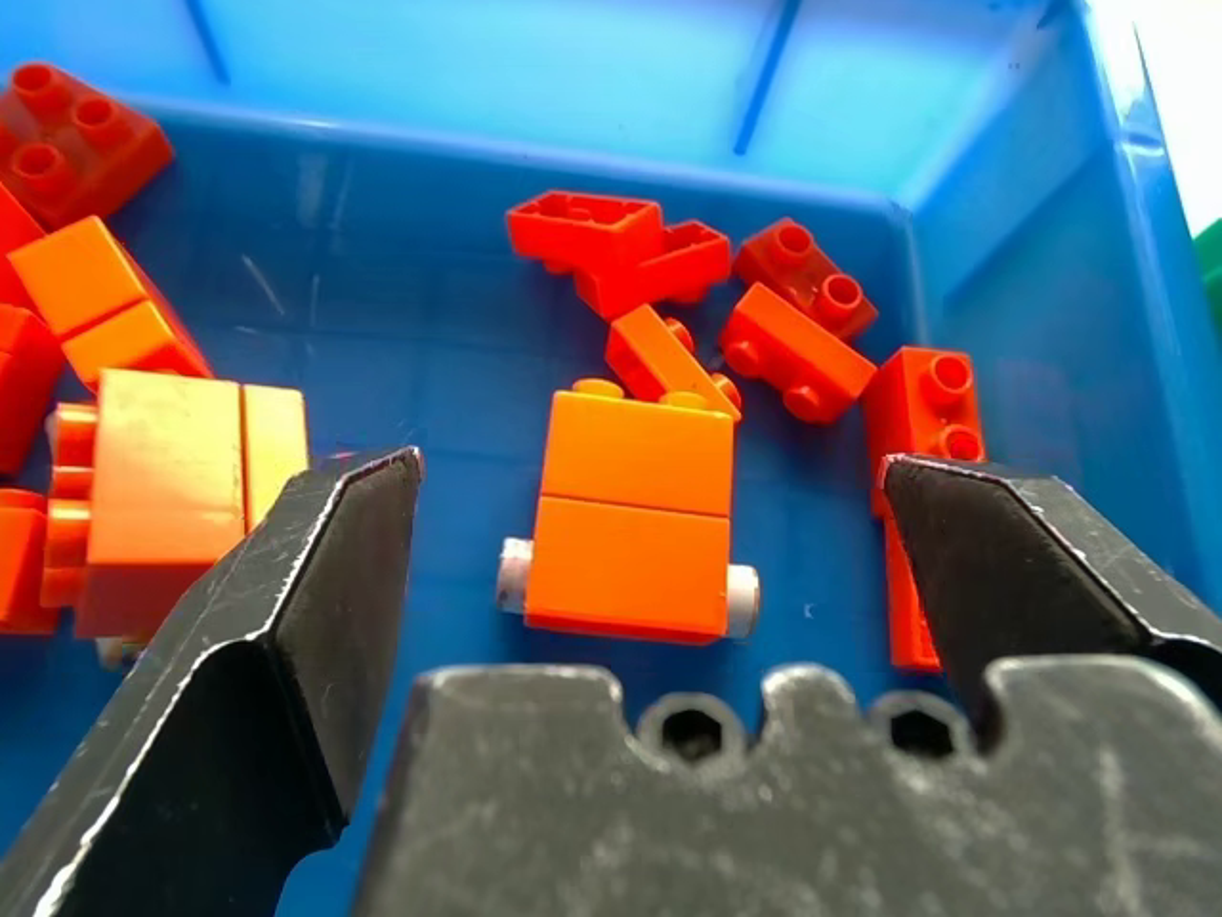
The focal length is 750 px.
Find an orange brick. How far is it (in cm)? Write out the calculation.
Location: (617, 449)
Opposite edges: (549, 435), (733, 457)
Size in pixels = √((733 - 549)² + (457 - 435)²) = 185 px
True size ≈ 3.3 cm
Distance from the camera = focal length · true size / size in pixels = 750 · 3.3 / 185 = 13.4 cm
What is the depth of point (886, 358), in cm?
17.6
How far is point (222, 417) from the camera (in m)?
0.115
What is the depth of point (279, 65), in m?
0.161
